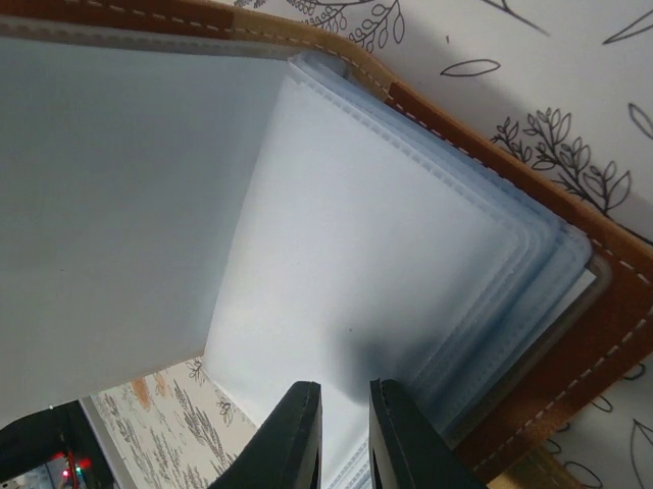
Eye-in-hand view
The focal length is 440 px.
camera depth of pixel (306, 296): 99 millimetres
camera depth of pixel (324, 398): 107 millimetres
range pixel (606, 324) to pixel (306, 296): 59 millimetres
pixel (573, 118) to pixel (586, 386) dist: 41 millimetres
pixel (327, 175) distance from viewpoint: 84 millimetres
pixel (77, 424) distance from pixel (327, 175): 429 millimetres
